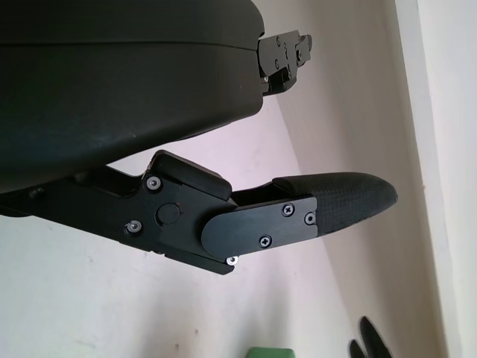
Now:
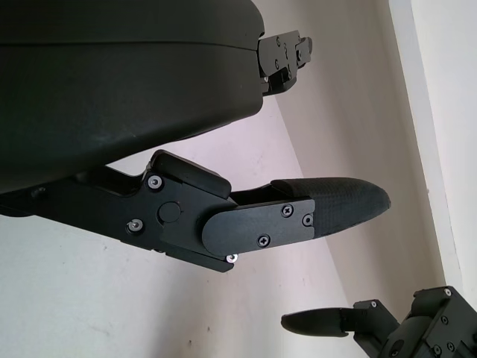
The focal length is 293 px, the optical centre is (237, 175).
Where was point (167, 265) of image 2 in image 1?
[155, 273]
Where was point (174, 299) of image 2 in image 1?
[162, 305]
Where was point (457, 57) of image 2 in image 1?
[462, 52]
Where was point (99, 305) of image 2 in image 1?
[84, 319]
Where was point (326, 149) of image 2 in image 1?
[323, 143]
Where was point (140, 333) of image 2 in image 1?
[127, 342]
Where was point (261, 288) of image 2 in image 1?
[252, 286]
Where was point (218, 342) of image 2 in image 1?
[206, 343]
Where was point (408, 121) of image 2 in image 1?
[407, 118]
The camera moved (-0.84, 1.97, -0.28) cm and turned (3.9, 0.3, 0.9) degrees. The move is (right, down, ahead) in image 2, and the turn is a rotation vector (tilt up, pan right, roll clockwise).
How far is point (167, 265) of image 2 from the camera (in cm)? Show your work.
In image 1: (155, 273)
Lens distortion: small
Corrected for the turn = (155, 273) rotated by (-3.9, -0.3, -0.9) degrees = (153, 297)
Shift in y = 297 − 265 = 32 px
Pixels from centre = 297 − 175 = 122 px
Depth = (focal length × move down − pixels from centre × move ahead) ÷ shift = (293 × 1.97 − 122 × (-0.28)) ÷ 32 = (577.21 − (-34.16)) ÷ 32 = 611.37 ÷ 32 = 19.1 cm
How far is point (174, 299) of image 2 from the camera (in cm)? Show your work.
In image 1: (162, 305)
Lens distortion: small
Corrected for the turn = (162, 305) rotated by (-3.9, -0.3, -0.9) degrees = (160, 331)
Shift in y = 331 − 299 = 32 px
Pixels from centre = 331 − 175 = 156 px
Depth = (focal length × move down − pixels from centre × move ahead) ÷ shift = (293 × 1.97 − 156 × (-0.28)) ÷ 32 = (577.21 − (-43.68)) ÷ 32 = 620.89 ÷ 32 = 19.4 cm
